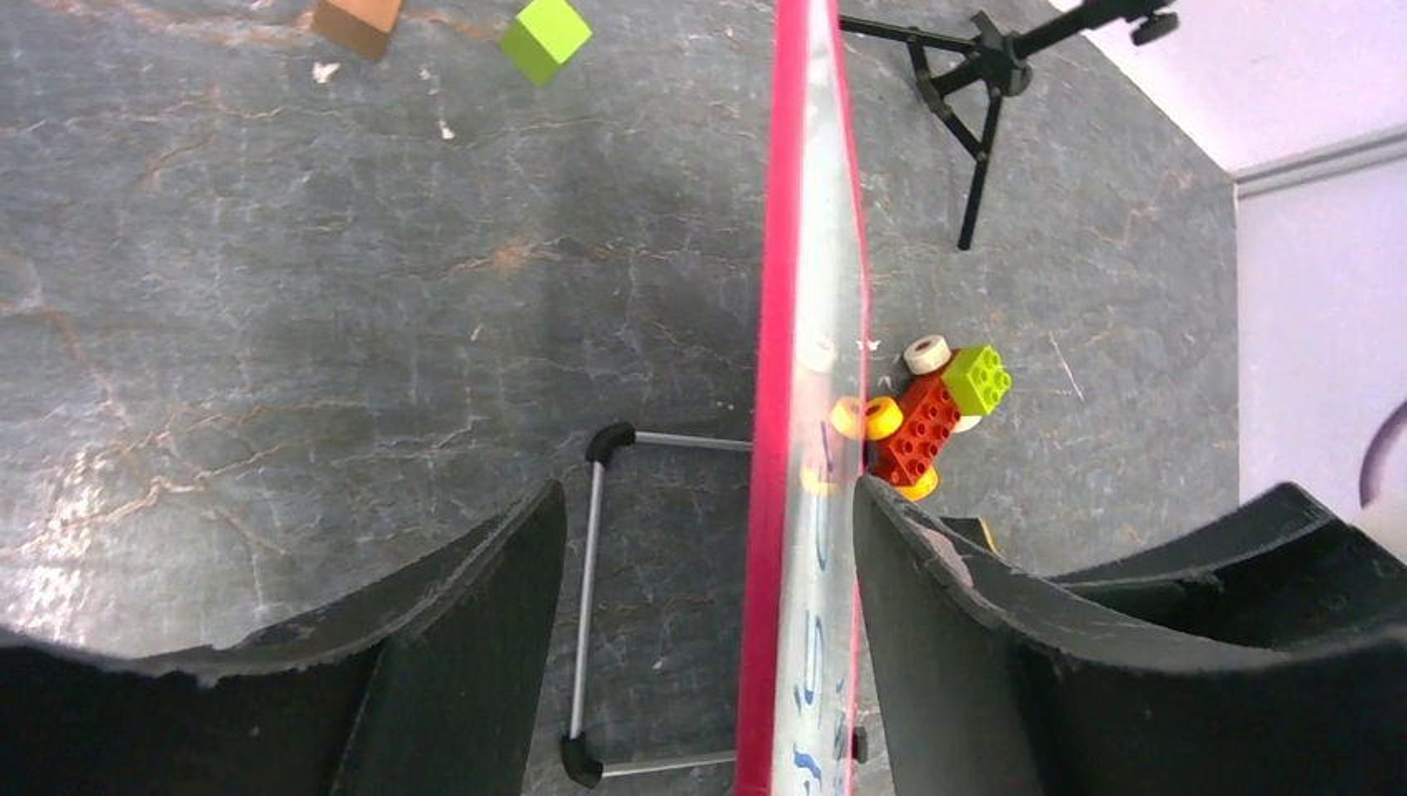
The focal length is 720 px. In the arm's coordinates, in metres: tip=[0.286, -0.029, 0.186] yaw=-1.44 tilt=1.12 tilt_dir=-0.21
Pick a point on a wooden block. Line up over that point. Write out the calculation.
Wooden block: pixel (359, 37)
Spot straight below the gripper: (705, 489)
Gap right in the picture ≈ -0.052 m
Gap up in the picture ≈ 0.172 m
Picture right, in the arm's axes = (cos(yaw), sin(yaw)) = (cos(-1.44), sin(-1.44)) = (0.130, -0.991)
Picture up, in the arm's axes = (-sin(yaw), cos(yaw)) = (0.991, 0.130)
Move = gap right * picture right + gap up * picture up = -0.052 * (0.130, -0.991) + 0.172 * (0.991, 0.130) = (0.164, 0.074) m
New position = tip + move = (0.286, -0.029) + (0.164, 0.074) = (0.450, 0.045) m
Length of the move = sqrt(0.164^2 + 0.074^2) = 0.180 m
Lined up already (within 0.02 m)? 0.180 >= 0.02, so no
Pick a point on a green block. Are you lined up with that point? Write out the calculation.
Green block: pixel (974, 373)
Spot straight below the gripper: (705, 489)
Gap right in the picture ≈ 0.279 m
Gap up in the picture ≈ 0.069 m
Picture right, in the arm's axes = (cos(yaw), sin(yaw)) = (cos(-1.44), sin(-1.44)) = (0.130, -0.991)
Picture up, in the arm's axes = (-sin(yaw), cos(yaw)) = (0.991, 0.130)
Move = gap right * picture right + gap up * picture up = 0.279 * (0.130, -0.991) + 0.069 * (0.991, 0.130) = (0.105, -0.268) m
New position = tip + move = (0.286, -0.029) + (0.105, -0.268) = (0.391, -0.297) m
Length of the move = sqrt(0.105^2 + (-0.268)^2) = 0.288 m
Lined up (within 0.02 m)? 0.288 >= 0.02, so no
